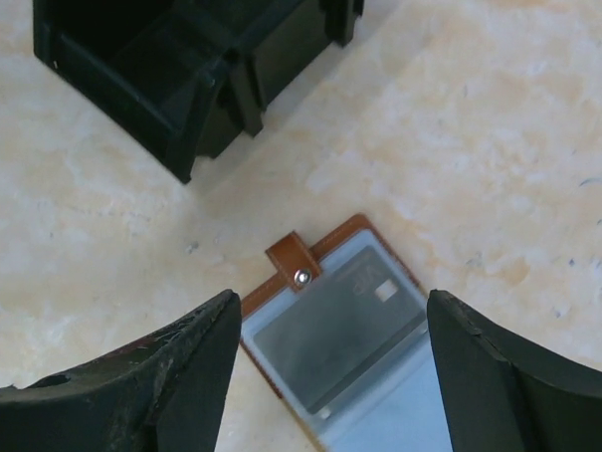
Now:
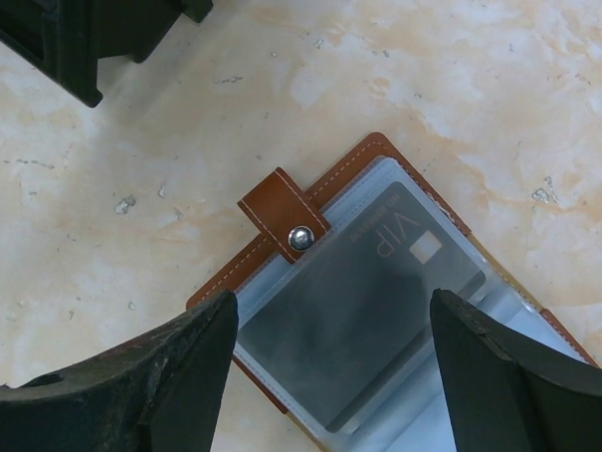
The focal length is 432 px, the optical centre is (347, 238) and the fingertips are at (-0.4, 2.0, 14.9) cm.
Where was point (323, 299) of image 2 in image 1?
[313, 320]
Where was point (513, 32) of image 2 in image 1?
[459, 154]
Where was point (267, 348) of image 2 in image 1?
[273, 349]
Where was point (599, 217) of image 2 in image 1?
[515, 282]
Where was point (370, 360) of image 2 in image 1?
[341, 365]
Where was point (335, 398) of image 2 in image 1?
[315, 390]
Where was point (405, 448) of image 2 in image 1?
[363, 432]
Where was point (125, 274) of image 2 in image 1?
[184, 292]
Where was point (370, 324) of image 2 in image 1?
[343, 339]
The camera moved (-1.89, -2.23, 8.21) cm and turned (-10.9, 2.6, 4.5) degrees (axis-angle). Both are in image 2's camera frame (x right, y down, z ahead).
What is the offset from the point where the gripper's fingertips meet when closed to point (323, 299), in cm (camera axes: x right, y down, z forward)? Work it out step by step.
Same point in image 1: (313, 320)
Lens distortion: small
Without the rotation = (313, 320) rotated by (10.9, -2.6, -4.5) degrees = (297, 240)
Parallax in y = 240 − 299 = -59 px
Pixels from centre = 240 − 238 = 2 px
Depth = (focal length × move down − pixels from centre × move ahead) ÷ parallax = (432 × (-2.23) − 2 × 8.21) ÷ (-59) = (-963.36 − 16.42) ÷ (-59) = -979.78 ÷ (-59) = 16.6 cm
Right of the camera = (x − centre x) × depth ÷ focal length = (323 − 347) × 16.6 ÷ 432 = -0.9 cm
Down from the camera = (y − centre y) × depth ÷ focal length = (299 − 238) × 16.6 ÷ 432 = 2.3 cm
Offset = (right, down, depth) − fingertips = (-0.9, 2.3, 16.6) − (-0.4, 2.0, 14.9) = (-0.5, 0.3, 1.7) cm
Would closing now pinch that exact spot? maybe
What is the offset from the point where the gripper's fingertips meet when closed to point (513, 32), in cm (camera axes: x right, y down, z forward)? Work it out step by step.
Same point in image 1: (459, 154)
Lens distortion: small
Without the rotation = (459, 154) rotated by (10.9, -2.6, -4.5) degrees = (434, 57)
Parallax in x = 434 − 513 = -79 px
Pixels from centre = 434 − 347 = 87 px
Depth = (focal length × move right − pixels from centre × move ahead) ÷ parallax = (432 × (-1.89) − 87 × 8.21) ÷ (-79) = (-816.48 − 714.27) ÷ (-79) = -1530.75 ÷ (-79) = 19.4 cm
Right of the camera = (x − centre x) × depth ÷ focal length = (513 − 347) × 19.4 ÷ 432 = 7.5 cm
Down from the camera = (y − centre y) × depth ÷ focal length = (32 − 238) × 19.4 ÷ 432 = -9.3 cm
Offset = (right, down, depth) − fingertips = (7.5, -9.3, 19.4) − (-0.4, 2.0, 14.9) = (7.9, -11.3, 4.5) cm
Would closing now pinch that exact spot? no
